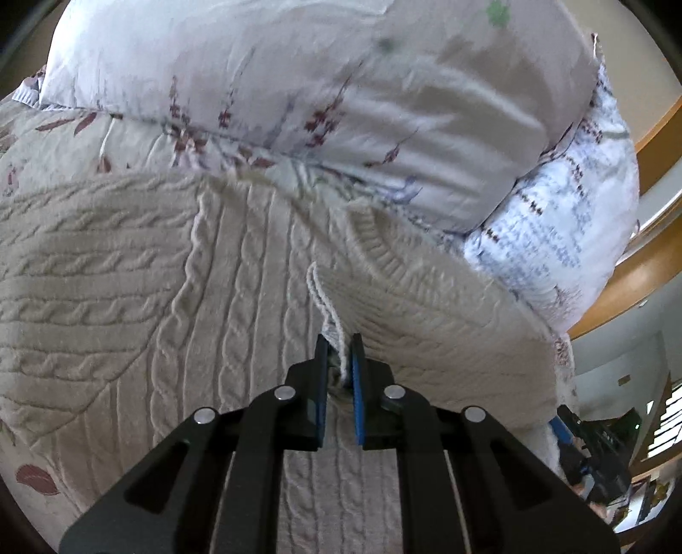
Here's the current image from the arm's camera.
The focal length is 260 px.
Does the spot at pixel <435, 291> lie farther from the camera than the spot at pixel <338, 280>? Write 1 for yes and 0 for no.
1
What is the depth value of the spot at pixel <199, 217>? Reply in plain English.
The z-distance from the camera to the spot at pixel <199, 217> is 119 millimetres.
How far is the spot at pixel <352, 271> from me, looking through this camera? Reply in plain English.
The spot at pixel <352, 271> lies at roughly 165 millimetres from the camera.
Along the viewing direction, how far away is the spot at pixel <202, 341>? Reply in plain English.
From where the picture was taken, the spot at pixel <202, 341> is about 98 millimetres away.
